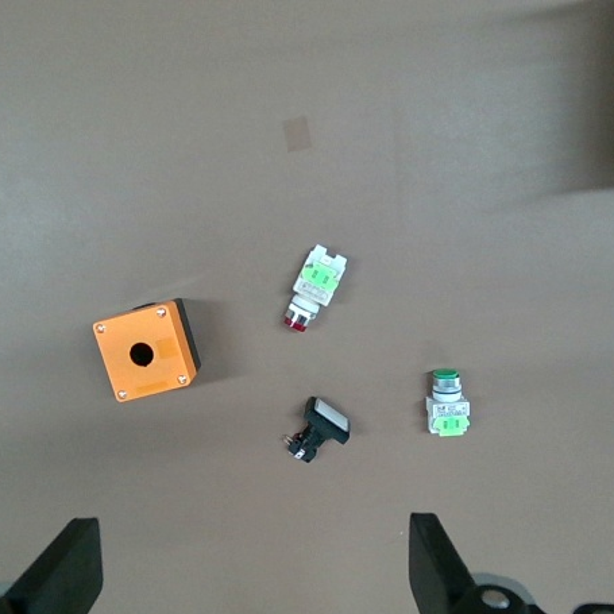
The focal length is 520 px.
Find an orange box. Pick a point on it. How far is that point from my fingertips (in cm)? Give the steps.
Where the fingertips would meet: pixel (258, 527), depth ≈ 16.4 cm
Orange box: pixel (147, 350), depth ≈ 48.1 cm
Forward = object depth - fingertip depth = 48.1 - 16.4 = 31.7 cm
Right of the fingertips ≈ -12.2 cm
Down from the fingertips ≈ -4.3 cm
Straight-line distance = √(forward² + right² + down²) = √(31.7² + (-12.2)² + (-4.3)²) = 34.2 cm
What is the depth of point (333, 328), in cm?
53.4
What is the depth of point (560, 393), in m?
0.547
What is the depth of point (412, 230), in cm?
51.6
